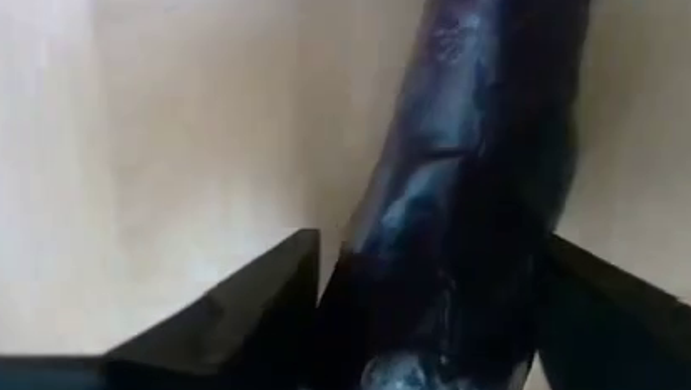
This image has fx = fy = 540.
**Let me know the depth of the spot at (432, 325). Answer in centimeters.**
roughly 8.3 cm

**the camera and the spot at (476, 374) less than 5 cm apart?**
nope

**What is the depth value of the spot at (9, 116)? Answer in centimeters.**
roughly 10.6 cm

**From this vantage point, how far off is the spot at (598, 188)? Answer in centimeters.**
roughly 11.8 cm

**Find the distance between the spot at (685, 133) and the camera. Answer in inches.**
roughly 4.4 in

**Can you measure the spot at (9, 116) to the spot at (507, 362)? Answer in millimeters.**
roughly 102 mm

